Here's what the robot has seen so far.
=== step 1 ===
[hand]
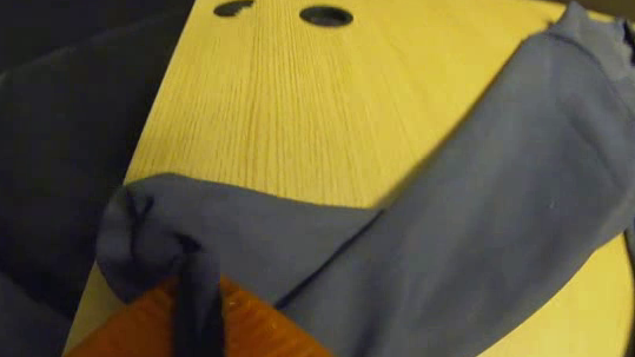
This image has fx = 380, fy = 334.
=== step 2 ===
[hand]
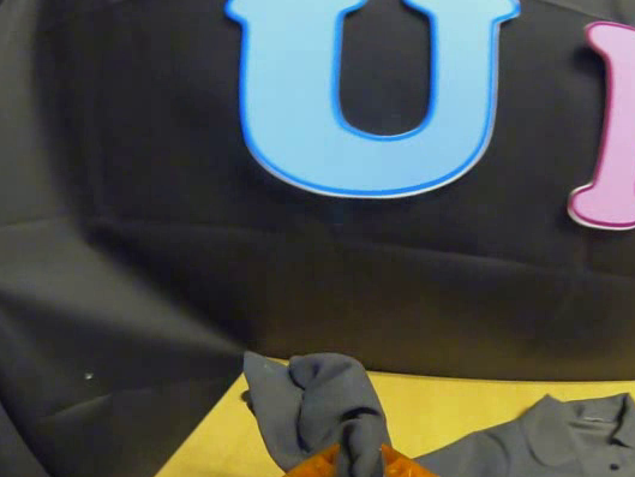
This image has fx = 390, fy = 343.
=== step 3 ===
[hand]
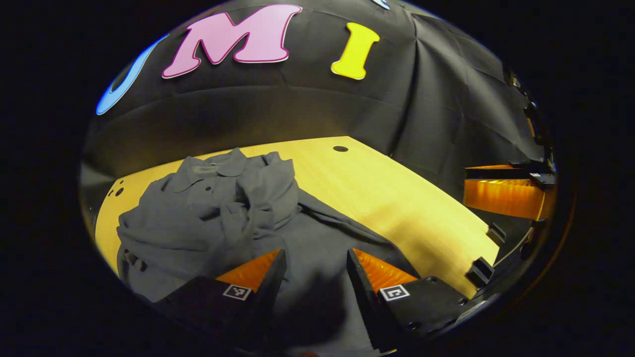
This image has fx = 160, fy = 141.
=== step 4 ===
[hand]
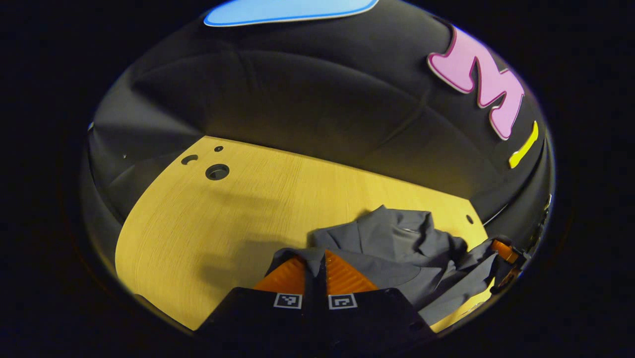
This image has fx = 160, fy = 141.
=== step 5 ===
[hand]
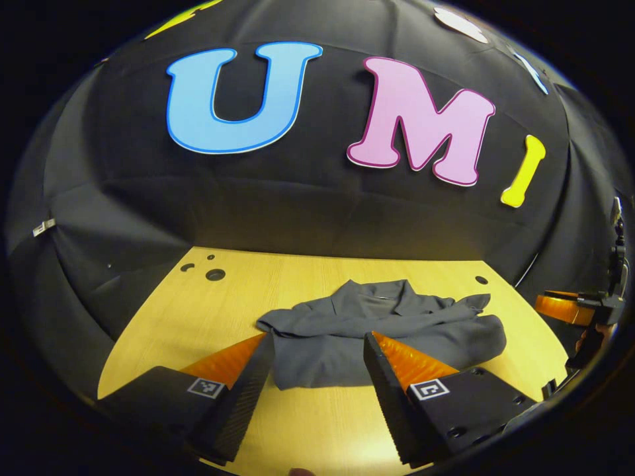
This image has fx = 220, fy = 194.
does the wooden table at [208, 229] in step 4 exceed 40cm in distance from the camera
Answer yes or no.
No

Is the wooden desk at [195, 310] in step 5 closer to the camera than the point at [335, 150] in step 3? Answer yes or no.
Yes

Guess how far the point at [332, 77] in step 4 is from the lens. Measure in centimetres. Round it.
20cm

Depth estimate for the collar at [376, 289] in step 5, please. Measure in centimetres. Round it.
50cm

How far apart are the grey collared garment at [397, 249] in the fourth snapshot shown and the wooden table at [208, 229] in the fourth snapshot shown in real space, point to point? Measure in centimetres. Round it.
34cm

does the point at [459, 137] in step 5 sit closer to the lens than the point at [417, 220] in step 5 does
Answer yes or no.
Yes

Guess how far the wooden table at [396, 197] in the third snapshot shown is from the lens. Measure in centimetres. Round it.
34cm

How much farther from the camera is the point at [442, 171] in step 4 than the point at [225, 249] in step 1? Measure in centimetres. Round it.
18cm

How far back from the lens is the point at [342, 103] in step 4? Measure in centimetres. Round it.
24cm

